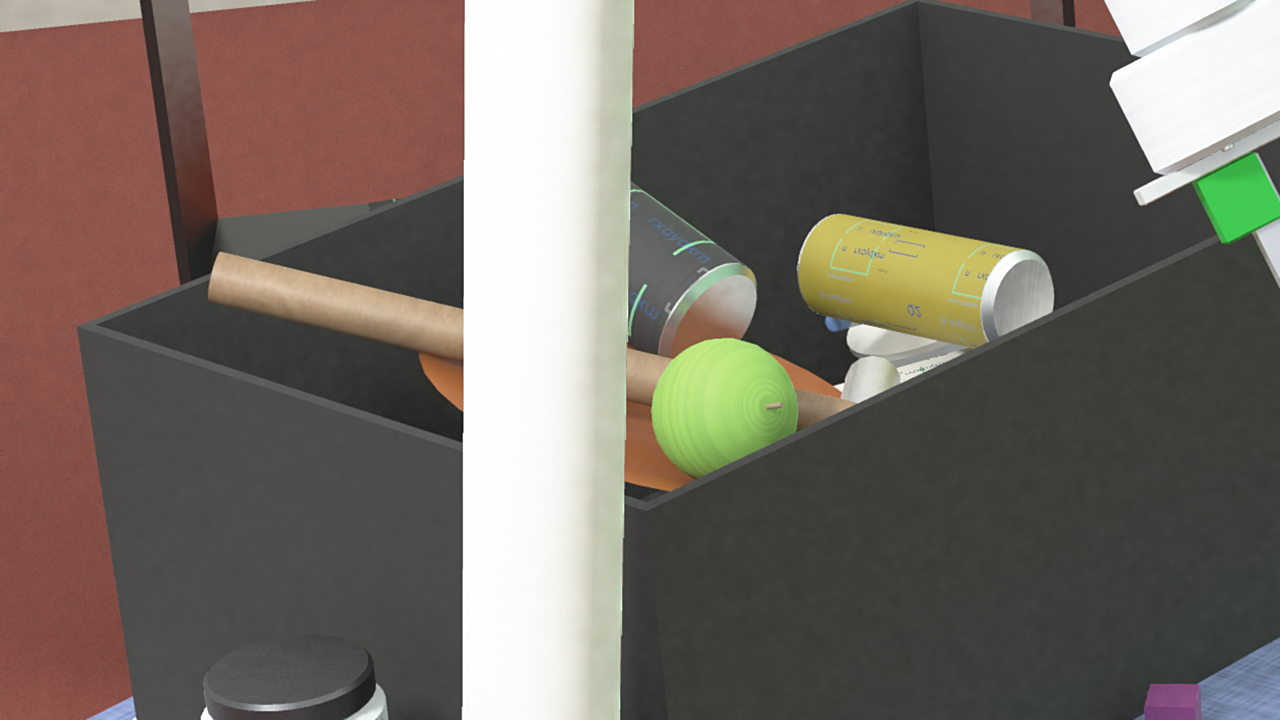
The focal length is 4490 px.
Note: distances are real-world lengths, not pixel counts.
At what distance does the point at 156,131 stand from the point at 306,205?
366 mm

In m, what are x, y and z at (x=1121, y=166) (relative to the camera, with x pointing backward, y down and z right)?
(-2.467, -0.106, 0.264)

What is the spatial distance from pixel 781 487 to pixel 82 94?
11.368ft

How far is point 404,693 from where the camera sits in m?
2.075

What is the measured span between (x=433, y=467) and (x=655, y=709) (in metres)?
0.155

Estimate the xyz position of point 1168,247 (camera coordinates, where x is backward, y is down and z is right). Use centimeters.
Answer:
(-246.1, -6.2, 29.0)

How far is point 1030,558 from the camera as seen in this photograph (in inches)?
82.10

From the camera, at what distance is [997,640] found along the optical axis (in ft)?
6.826

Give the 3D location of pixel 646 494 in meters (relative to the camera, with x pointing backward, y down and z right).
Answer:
(-2.469, 0.074, 0.004)

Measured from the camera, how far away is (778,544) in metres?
1.962

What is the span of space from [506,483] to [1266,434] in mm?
542

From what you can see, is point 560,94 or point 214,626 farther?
point 214,626

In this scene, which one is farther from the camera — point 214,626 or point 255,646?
point 214,626

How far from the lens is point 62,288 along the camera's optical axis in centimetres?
469.6

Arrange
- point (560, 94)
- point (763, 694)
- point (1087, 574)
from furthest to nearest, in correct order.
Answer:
point (1087, 574) > point (763, 694) > point (560, 94)

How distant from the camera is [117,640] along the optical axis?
384.8 centimetres

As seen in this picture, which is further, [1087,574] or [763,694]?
[1087,574]

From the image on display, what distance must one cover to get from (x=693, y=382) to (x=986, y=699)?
20.2 cm

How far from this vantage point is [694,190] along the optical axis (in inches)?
96.36

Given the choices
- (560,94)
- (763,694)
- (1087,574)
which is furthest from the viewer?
(1087,574)

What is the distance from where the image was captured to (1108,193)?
248.1 centimetres

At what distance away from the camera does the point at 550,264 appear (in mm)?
1743

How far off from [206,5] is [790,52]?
3192 millimetres
